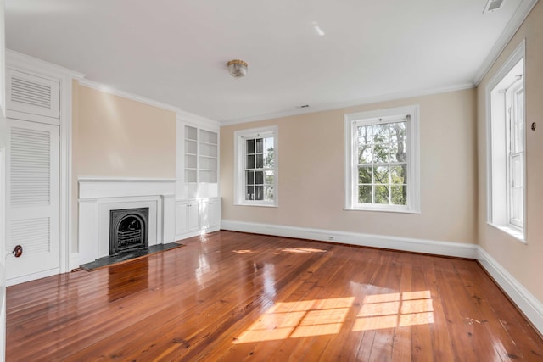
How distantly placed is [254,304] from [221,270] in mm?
1082

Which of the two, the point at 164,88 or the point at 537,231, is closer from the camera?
the point at 537,231

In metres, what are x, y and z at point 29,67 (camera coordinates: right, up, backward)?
(-2.82, 1.32, -2.99)

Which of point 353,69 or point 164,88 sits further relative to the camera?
point 164,88

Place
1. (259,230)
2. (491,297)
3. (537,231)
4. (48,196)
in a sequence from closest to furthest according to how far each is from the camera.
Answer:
(537,231) < (491,297) < (48,196) < (259,230)

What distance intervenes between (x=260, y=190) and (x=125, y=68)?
345 cm

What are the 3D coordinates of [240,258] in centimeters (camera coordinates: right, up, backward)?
(-47, -117, -389)

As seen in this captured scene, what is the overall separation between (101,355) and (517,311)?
3.36 metres

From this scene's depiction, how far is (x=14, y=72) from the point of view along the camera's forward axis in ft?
9.53

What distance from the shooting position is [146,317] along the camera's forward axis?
2.19 m

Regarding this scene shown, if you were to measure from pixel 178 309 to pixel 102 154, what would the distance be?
9.03ft

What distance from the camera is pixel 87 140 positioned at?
3.67 m

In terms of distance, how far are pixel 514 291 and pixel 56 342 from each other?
12.8 feet

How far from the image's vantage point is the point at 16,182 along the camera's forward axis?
9.56ft

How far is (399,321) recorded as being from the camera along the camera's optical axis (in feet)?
6.99

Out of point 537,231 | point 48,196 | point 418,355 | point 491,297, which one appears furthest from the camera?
point 48,196

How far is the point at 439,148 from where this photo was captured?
393 cm

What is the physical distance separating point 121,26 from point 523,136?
407cm

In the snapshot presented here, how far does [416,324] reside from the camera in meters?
2.09

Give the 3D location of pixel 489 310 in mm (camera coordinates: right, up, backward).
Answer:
(1949, -1162, -2295)

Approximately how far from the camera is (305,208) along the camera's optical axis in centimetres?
509

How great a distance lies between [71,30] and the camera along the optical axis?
96.2 inches

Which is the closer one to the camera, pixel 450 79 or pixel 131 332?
pixel 131 332
